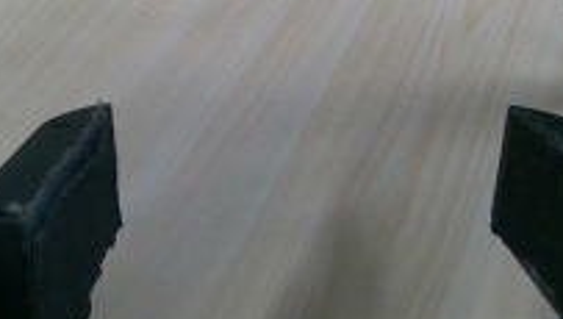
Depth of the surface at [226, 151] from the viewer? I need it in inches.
About 7.5 inches

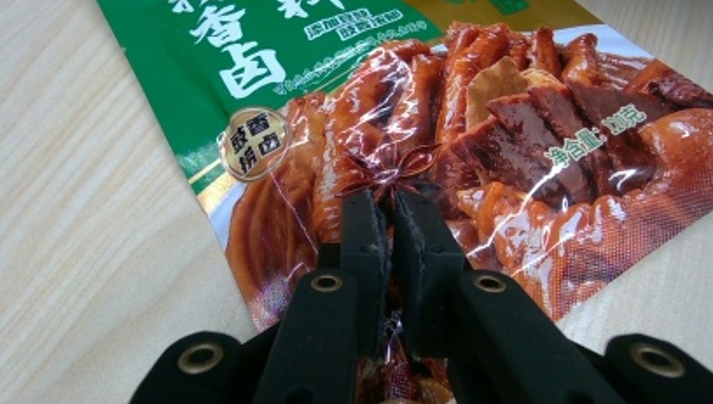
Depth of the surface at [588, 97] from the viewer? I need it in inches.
About 5.0 inches

